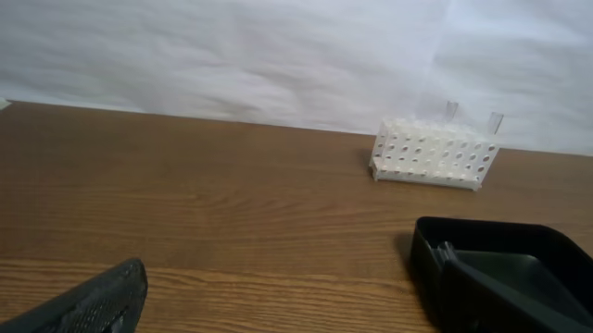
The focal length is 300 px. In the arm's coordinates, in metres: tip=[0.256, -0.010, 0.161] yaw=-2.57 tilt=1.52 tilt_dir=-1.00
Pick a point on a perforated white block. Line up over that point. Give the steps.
Perforated white block: pixel (431, 153)
Spot straight below the gripper: below the picture
Error right in the picture ≈ 0.223 m
Error up in the picture ≈ 0.357 m
Picture right, in the arm's axes = (cos(yaw), sin(yaw)) = (cos(-2.57), sin(-2.57)) = (-0.841, -0.541)
Picture up, in the arm's axes = (-sin(yaw), cos(yaw)) = (0.541, -0.841)
Move = error right * picture right + error up * picture up = 0.223 * (-0.841, -0.541) + 0.357 * (0.541, -0.841) = (0.006, -0.421) m
New position = tip + move = (0.256, -0.010) + (0.006, -0.421) = (0.262, -0.431) m
Length of the move = sqrt(0.006^2 + (-0.421)^2) = 0.421 m
Lined up to begin with (within 0.02 m)? 0.421 >= 0.02, so no
